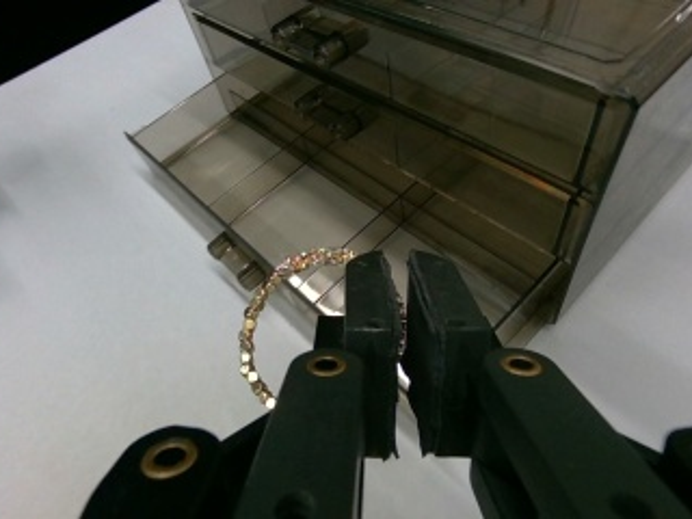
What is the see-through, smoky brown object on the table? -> It is a small plastic storage box with drawers.
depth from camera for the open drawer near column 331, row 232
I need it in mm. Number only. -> 232
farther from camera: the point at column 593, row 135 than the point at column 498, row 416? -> Yes
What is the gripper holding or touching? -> A gold beaded bracelet
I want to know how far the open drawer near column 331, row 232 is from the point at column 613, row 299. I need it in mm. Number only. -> 127
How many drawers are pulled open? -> One drawer
